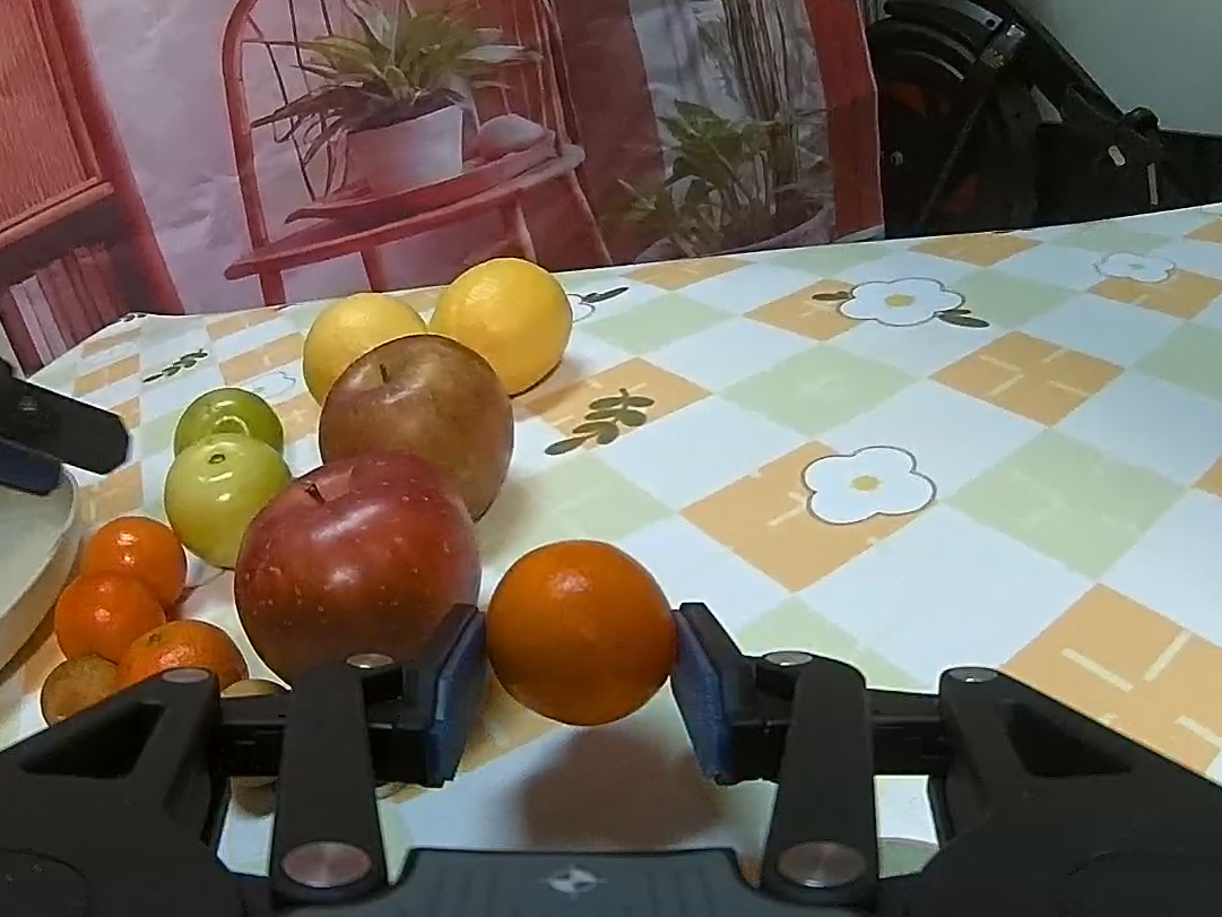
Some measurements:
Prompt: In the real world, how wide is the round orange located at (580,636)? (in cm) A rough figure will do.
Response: About 3 cm.

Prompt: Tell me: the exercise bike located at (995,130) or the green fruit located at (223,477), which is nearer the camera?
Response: That's the green fruit.

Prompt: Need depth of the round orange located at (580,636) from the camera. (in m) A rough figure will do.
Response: Somewhere near 0.13 m.

